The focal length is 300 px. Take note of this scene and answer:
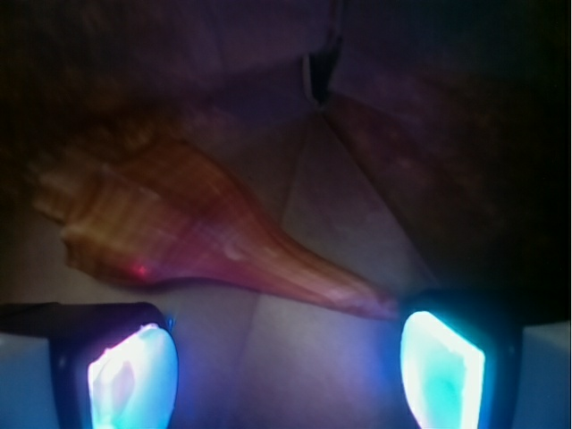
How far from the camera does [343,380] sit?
0.061 m

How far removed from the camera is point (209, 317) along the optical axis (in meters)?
0.064

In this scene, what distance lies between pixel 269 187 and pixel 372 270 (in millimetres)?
32

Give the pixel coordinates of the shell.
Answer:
[197,236]

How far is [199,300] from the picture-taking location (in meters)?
0.066

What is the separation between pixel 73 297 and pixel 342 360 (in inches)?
2.46

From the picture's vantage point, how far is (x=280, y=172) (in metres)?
0.075

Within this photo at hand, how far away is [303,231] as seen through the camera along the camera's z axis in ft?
0.233

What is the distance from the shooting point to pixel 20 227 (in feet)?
0.226

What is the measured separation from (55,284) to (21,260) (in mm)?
11

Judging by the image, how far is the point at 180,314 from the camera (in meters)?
0.065

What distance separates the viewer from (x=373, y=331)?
0.064m

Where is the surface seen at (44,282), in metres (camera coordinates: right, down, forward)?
(-0.054, 0.015, 0.066)

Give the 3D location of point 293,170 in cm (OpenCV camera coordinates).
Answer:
(0.6, -1.2, 7.5)
